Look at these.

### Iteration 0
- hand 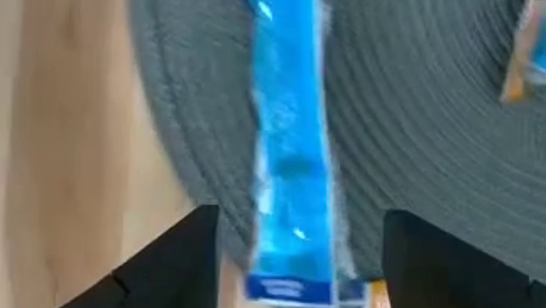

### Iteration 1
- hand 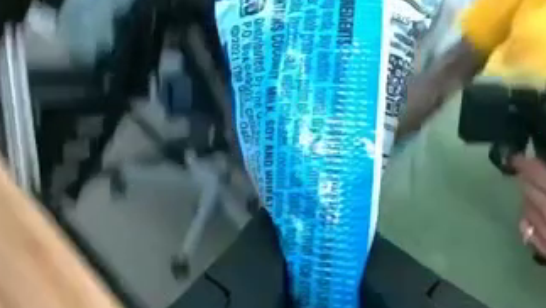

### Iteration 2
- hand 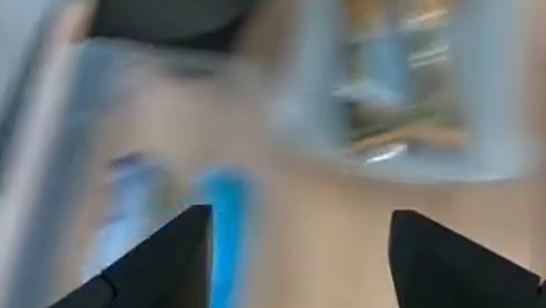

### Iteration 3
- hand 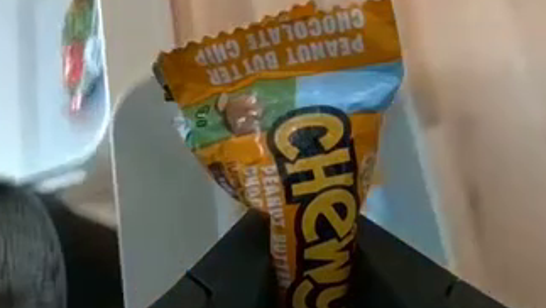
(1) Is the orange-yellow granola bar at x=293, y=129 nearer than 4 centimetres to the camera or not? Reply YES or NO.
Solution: NO
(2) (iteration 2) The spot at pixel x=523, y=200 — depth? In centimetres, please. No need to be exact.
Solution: approximately 39 centimetres
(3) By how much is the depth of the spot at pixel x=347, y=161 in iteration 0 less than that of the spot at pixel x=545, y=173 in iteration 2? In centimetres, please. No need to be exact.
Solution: 18 centimetres
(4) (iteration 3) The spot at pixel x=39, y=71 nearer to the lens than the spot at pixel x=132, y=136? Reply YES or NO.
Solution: NO
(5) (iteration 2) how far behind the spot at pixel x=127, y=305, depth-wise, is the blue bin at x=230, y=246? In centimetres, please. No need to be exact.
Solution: approximately 30 centimetres
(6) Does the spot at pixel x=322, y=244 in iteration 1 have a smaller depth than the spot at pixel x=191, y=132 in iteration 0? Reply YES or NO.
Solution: YES
